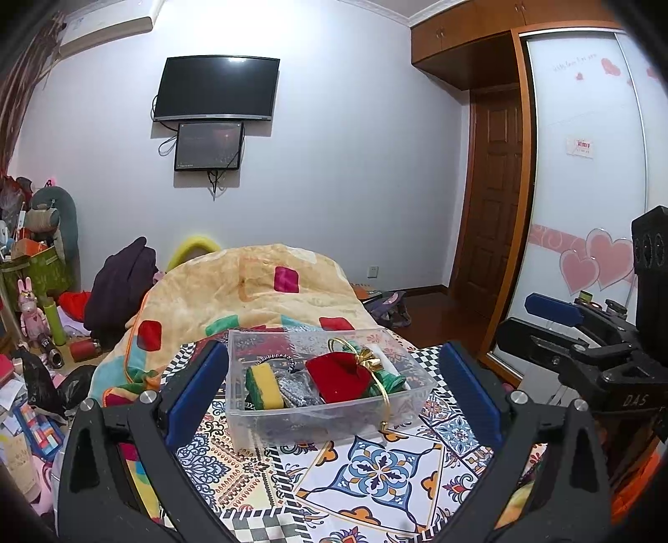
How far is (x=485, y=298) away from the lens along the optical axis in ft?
6.262

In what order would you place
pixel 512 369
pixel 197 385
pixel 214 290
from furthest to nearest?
pixel 512 369
pixel 214 290
pixel 197 385

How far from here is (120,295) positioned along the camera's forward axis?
59.6 centimetres

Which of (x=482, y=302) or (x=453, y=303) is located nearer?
(x=482, y=302)

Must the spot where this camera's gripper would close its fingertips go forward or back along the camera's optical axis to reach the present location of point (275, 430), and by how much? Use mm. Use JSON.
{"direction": "forward", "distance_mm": 99}

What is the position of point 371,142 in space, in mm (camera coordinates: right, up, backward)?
(265, 914, -1670)

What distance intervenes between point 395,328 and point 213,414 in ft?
5.105

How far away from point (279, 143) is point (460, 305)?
6.587 ft

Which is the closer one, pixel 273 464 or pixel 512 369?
pixel 273 464

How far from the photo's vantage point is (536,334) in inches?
3.80

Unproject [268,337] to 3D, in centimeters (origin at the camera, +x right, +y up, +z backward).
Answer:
(-10.0, -10.1, -36.8)

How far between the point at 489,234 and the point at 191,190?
222.1cm

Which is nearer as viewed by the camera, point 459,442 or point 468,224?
point 459,442

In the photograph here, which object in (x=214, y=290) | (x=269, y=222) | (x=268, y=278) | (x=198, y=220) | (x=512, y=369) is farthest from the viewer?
(x=269, y=222)

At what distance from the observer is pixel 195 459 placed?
0.195 m

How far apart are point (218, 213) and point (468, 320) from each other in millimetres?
2042

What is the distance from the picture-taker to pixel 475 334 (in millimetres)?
1690

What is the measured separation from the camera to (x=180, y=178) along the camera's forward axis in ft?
4.121

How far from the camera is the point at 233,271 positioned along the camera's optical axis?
765mm

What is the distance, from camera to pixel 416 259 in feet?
7.141

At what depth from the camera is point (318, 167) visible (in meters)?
1.588

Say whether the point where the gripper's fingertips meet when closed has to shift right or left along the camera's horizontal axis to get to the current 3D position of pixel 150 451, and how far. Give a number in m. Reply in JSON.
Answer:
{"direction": "left", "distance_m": 0.049}

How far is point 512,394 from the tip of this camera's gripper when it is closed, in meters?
0.090

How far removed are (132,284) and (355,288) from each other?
4.399 feet

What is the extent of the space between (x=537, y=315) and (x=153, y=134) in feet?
5.805

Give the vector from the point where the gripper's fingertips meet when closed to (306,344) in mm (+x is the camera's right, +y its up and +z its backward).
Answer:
(-45, -85, -268)

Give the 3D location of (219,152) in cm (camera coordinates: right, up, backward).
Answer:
(-65.1, 66.2, -124.2)
